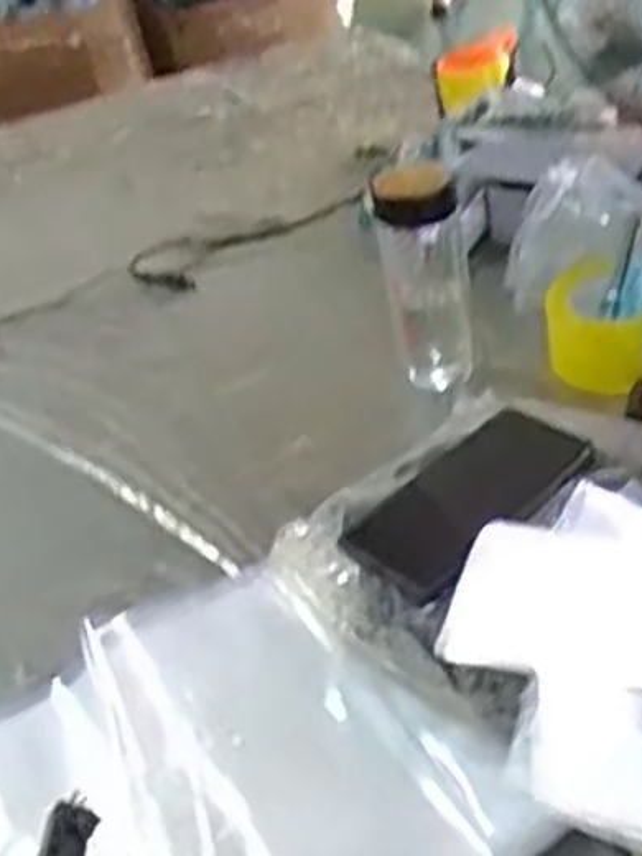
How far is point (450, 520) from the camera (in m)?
0.686
